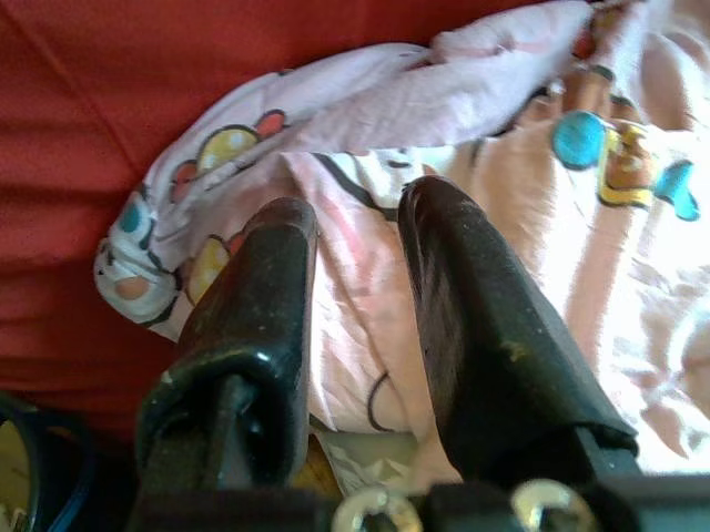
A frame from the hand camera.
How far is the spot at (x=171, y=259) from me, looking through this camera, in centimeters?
41.8 centimeters

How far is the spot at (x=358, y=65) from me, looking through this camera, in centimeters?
43.9 centimeters

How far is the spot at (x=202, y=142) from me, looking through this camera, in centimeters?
39.4 centimeters

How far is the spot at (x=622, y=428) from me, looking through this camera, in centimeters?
6.7 centimeters

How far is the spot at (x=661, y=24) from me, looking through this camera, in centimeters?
49.0 centimeters

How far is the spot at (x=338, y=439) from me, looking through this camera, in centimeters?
36.2 centimeters

